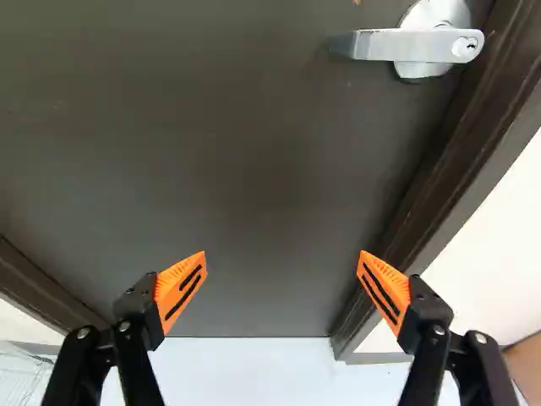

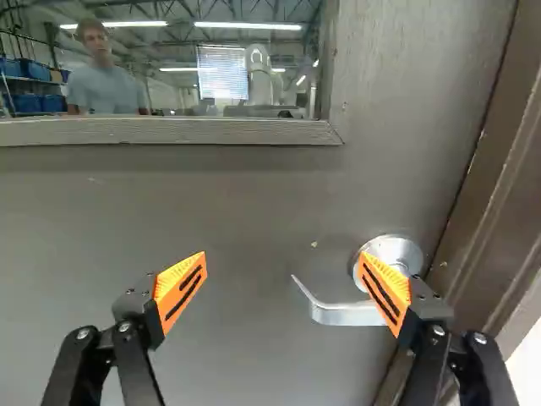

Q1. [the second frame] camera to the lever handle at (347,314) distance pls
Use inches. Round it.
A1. About 7 in.

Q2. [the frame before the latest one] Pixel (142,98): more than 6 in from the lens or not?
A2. Yes.

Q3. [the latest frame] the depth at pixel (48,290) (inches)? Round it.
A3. About 10 in.

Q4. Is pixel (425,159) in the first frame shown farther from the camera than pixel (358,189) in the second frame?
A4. Yes.

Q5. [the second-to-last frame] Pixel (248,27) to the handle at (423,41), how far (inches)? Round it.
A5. About 7 in.

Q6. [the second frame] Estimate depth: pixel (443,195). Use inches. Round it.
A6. About 9 in.

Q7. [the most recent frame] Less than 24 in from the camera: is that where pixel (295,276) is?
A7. Yes.

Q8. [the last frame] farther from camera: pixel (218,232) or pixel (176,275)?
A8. Pixel (218,232).

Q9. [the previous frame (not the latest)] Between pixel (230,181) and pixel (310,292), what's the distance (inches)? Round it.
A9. About 18 in.

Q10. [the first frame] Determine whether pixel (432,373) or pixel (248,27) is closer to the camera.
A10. Pixel (432,373).

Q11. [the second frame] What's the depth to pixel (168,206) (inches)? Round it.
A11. About 8 in.

